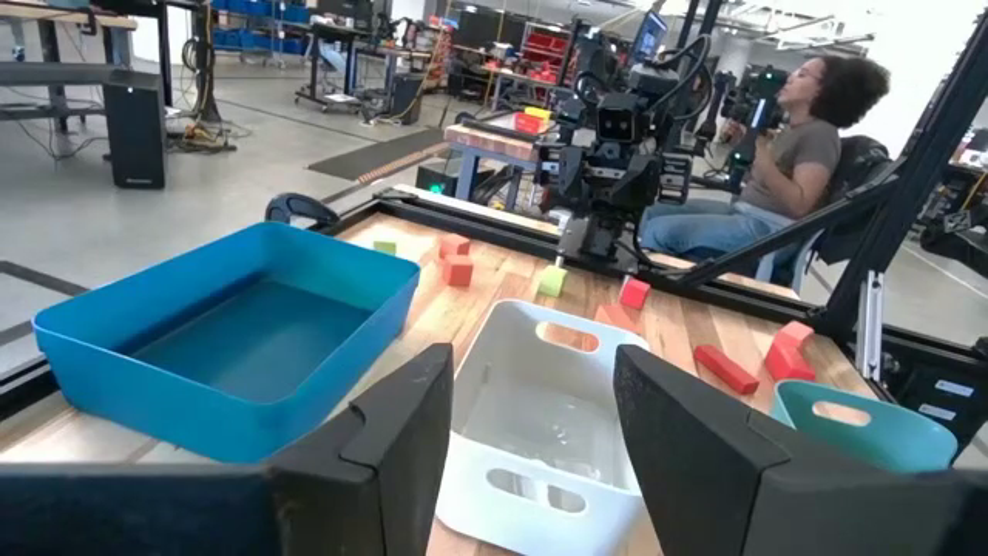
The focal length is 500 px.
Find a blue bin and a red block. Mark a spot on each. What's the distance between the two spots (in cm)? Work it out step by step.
Blue bin: at (213, 349), depth ≈ 42.3 cm
Red block: at (707, 355), depth ≈ 57.6 cm
Difference in the image plane ≈ 48.5 cm
Depth difference = 57.6 - 42.3 = 15.3 cm
Total distance = √(difference in the image plane² + depth difference²) = √(48.5² + 15.3²) = 50.9 cm
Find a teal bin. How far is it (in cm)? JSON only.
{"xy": [903, 442], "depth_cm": 41.2}
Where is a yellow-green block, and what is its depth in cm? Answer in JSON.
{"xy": [553, 275], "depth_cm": 69.2}
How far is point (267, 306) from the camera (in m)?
0.50
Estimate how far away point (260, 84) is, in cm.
507.4
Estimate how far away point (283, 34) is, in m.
4.88
